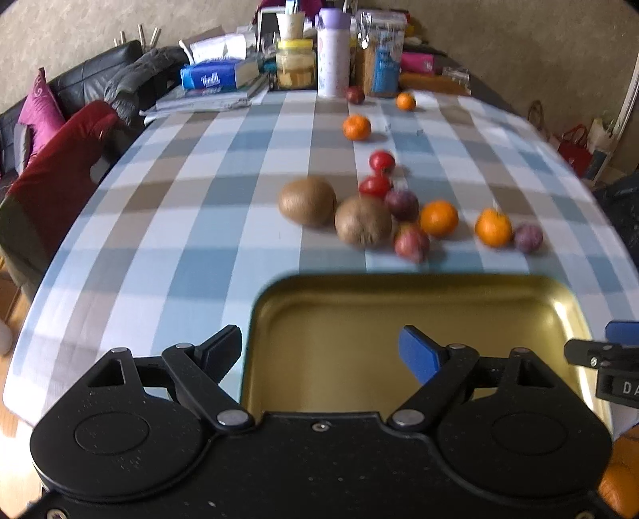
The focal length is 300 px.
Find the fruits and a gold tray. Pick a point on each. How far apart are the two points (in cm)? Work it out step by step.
Fruits: pixel (362, 226), depth ≈ 26.1 cm
Gold tray: pixel (399, 292), depth ≈ 24.7 cm
Offset in the image plane ≈ 6.5 cm
Depth offset = 26.1 - 24.7 = 1.4 cm
Distance = √(offset in the image plane² + depth offset²) = √(6.5² + 1.4²) = 6.6 cm
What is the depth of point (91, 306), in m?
0.247
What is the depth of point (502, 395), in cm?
6.1
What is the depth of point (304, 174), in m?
0.370
